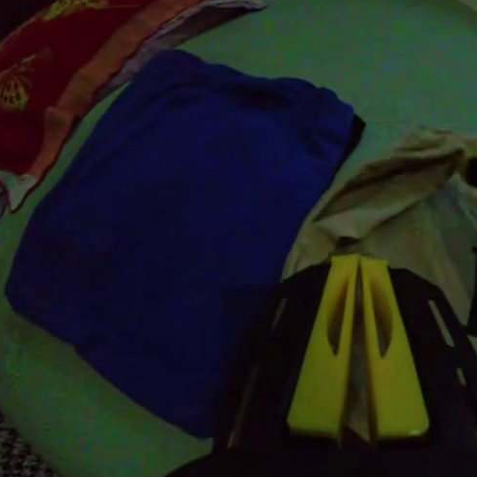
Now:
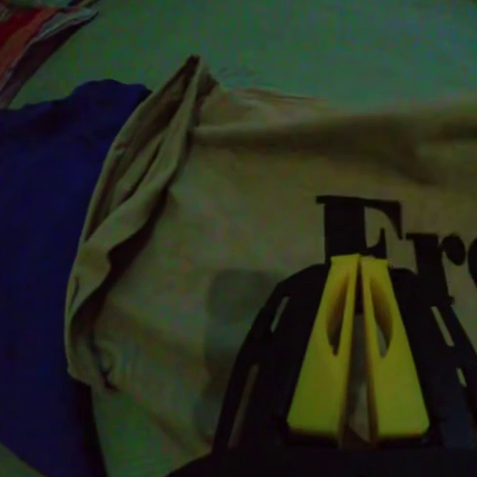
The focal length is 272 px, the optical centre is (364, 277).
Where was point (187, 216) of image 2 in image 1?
[385, 230]
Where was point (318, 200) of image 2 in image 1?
[473, 250]
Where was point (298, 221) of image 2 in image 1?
[461, 261]
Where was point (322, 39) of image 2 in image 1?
[473, 115]
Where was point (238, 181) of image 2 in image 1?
[423, 217]
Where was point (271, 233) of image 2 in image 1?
[443, 264]
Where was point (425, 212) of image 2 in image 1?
out of view
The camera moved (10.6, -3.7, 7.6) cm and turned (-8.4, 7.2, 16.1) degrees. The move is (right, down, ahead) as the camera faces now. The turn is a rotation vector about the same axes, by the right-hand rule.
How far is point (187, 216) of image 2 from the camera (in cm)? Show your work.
In image 1: (385, 230)
Lens distortion: too large to triangulate
Depth ≈ 18.3 cm
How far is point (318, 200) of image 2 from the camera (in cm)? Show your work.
In image 1: (473, 250)
Lens distortion: too large to triangulate
Depth ≈ 21.8 cm
